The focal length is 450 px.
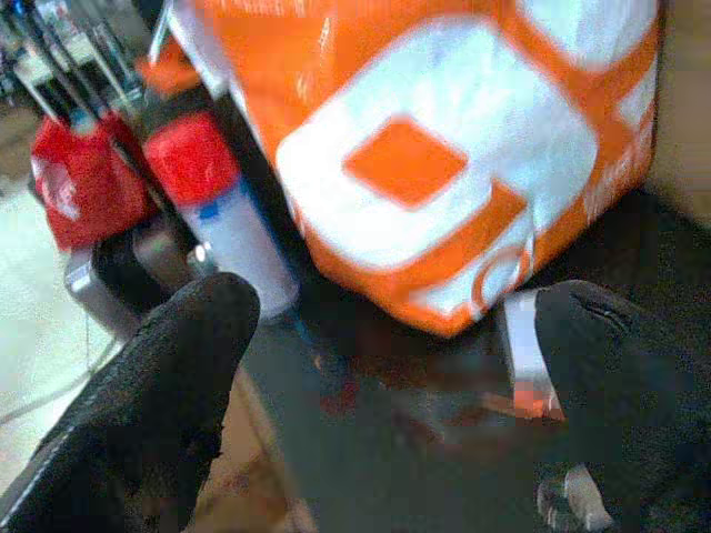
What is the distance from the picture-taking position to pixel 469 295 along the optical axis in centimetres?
34.9

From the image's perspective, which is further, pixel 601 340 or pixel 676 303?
pixel 676 303

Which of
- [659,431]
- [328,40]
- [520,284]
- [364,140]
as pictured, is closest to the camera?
[659,431]

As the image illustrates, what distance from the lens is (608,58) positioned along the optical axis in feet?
0.975

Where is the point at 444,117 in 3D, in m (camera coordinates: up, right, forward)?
(0.094, 0.054, 0.275)

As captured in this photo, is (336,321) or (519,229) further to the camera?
(336,321)

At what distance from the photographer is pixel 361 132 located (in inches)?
10.79

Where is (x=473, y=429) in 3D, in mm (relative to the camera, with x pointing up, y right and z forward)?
(-110, 81, 315)

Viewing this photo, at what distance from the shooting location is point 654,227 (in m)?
0.394

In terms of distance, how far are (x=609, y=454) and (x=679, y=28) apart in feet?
1.247

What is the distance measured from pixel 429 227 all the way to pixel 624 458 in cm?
24.6

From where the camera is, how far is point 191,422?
7.2 centimetres

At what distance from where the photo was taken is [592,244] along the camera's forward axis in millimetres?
401

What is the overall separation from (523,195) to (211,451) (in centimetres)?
29.3

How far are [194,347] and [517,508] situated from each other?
26.7 cm

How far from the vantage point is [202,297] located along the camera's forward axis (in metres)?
0.083

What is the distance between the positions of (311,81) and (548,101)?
15.3 cm

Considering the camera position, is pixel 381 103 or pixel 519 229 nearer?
pixel 381 103

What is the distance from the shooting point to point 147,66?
16.07 inches

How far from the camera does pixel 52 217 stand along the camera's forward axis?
90.2 centimetres

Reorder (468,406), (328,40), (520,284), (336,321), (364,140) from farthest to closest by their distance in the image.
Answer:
(336,321)
(520,284)
(468,406)
(364,140)
(328,40)

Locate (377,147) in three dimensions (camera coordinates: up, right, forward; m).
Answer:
(0.076, 0.012, 0.279)

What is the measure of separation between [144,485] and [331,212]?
263 millimetres
